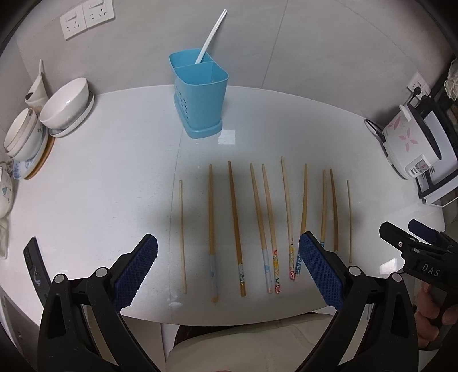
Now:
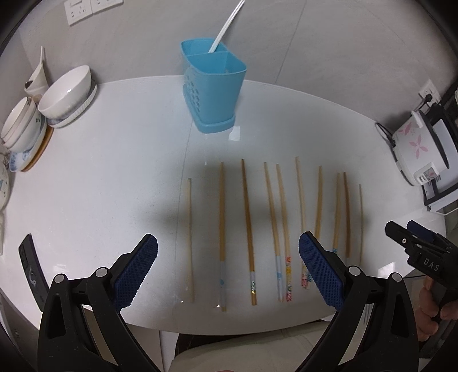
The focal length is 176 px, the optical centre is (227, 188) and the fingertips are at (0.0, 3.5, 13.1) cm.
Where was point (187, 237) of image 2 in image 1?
[179, 233]
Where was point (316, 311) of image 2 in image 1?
[307, 304]
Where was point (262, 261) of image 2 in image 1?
[249, 255]
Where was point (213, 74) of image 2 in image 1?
[197, 84]
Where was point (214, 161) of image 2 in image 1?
[203, 163]
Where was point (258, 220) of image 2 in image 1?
[245, 216]
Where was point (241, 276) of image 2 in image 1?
[231, 269]
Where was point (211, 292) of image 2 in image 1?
[203, 284]
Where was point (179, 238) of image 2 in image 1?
[173, 235]
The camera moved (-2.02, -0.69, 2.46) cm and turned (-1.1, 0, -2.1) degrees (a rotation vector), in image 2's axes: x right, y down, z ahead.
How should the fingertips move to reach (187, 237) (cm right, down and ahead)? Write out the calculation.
In image 1: (179, 233)
Lens distortion: small
Corrected for the turn = (179, 233) rotated by (1.1, 0, 2.1) degrees = (178, 228)
Shift in x = 178 - 187 = -9 px, too small to triangulate
Depth: about 24.7 cm
Right of the camera: about -5.9 cm
Down from the camera: about 7.1 cm
Offset = (right, down, depth) - fingertips = (-5.9, 7.1, 24.7) - (0.0, 3.5, 13.1) = (-5.9, 3.6, 11.6) cm
If I closed now, would that point be between the fingertips? no
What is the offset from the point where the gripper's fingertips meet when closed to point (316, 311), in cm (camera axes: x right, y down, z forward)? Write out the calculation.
In image 1: (307, 304)
Lens distortion: too large to triangulate
Depth: about 21.9 cm
Right of the camera: about 15.5 cm
Down from the camera: about 21.3 cm
Offset = (right, down, depth) - fingertips = (15.5, 21.3, 21.9) - (0.0, 3.5, 13.1) = (15.5, 17.8, 8.8) cm
If I closed now, would that point be between the fingertips? no
